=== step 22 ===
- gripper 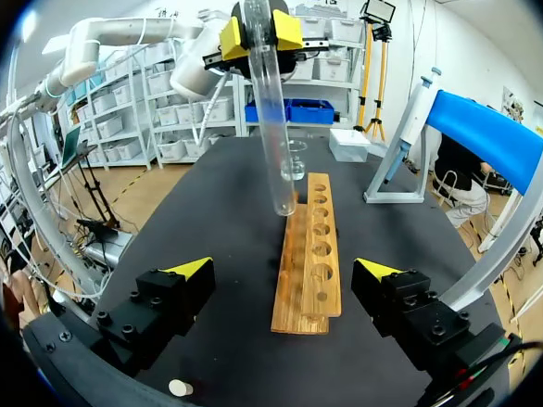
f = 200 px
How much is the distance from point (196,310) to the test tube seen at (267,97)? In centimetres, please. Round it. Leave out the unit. 13
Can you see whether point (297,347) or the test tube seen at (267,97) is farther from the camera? point (297,347)
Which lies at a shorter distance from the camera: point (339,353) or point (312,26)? point (339,353)
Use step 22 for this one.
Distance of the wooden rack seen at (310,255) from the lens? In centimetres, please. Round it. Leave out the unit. 19
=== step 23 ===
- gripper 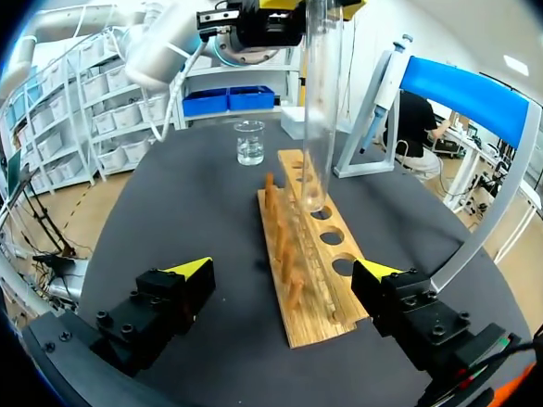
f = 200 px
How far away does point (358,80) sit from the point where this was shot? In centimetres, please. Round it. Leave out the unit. 205
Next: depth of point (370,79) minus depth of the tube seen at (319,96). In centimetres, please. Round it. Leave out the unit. 196
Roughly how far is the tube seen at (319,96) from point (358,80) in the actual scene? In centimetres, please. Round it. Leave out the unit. 277
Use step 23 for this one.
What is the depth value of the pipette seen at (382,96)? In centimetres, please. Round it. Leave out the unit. 23
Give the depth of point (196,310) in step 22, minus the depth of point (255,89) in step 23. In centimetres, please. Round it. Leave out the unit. -178
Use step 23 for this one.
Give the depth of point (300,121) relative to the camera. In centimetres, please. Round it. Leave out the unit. 49
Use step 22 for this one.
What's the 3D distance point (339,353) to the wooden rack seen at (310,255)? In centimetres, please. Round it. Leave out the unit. 13
